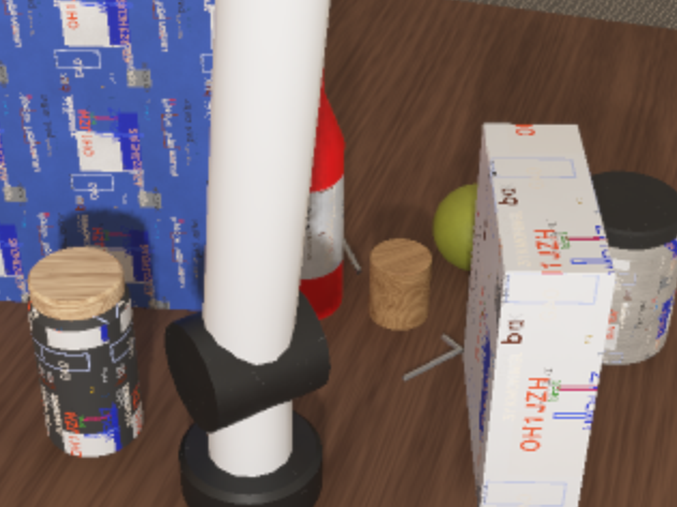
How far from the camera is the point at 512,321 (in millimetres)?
735

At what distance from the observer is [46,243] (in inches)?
38.05

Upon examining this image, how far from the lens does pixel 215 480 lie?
80.9cm

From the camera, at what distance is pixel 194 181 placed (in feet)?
3.037

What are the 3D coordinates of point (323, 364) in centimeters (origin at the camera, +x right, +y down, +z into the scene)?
(-0.9, 6.5, 77.8)

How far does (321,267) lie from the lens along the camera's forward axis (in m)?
0.960

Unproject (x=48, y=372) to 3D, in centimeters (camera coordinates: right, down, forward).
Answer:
(-18.2, 7.5, 82.8)

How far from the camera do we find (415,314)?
97.4 cm

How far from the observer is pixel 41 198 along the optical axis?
943mm

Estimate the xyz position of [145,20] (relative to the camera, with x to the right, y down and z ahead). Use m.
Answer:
(-0.125, -0.151, 0.854)

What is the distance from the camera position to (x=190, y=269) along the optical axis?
3.190 ft

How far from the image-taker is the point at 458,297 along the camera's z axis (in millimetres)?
1012
